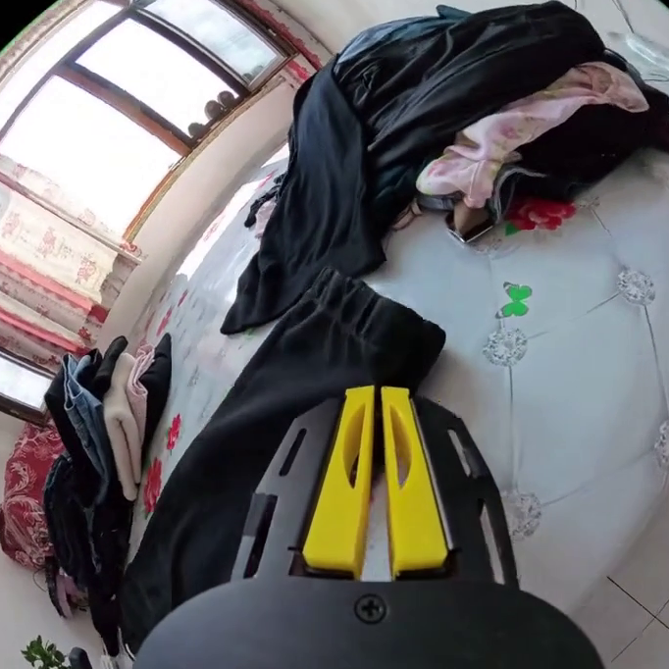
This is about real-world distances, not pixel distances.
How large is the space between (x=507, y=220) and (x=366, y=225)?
15.6 cm

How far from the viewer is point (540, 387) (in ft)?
0.49

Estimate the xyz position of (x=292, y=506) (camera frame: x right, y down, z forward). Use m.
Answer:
(-0.012, 0.045, 0.064)

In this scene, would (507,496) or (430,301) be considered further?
(430,301)

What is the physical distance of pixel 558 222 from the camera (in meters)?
0.20

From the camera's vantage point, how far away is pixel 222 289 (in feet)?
2.25

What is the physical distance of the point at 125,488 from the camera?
52.6cm

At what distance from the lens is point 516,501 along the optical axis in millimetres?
122

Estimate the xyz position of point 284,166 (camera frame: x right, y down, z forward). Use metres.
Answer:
(-0.213, -0.705, 1.062)

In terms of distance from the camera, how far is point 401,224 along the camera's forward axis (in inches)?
12.93

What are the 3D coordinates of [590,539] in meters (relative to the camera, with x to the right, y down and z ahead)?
(0.144, 0.106, 0.081)

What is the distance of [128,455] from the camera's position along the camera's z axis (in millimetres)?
529

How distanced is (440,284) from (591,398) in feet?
0.54

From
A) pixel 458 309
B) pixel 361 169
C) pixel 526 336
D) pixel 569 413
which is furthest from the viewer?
pixel 361 169

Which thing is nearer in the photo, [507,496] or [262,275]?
[507,496]

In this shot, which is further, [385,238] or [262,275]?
[262,275]

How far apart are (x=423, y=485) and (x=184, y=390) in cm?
61.1

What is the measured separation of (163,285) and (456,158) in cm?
172.7

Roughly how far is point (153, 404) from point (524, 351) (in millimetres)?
737

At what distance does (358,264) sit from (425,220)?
99mm

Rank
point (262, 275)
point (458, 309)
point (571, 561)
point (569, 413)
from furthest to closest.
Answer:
1. point (262, 275)
2. point (458, 309)
3. point (569, 413)
4. point (571, 561)

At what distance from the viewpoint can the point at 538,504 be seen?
0.11 meters

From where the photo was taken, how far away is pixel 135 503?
0.55 metres
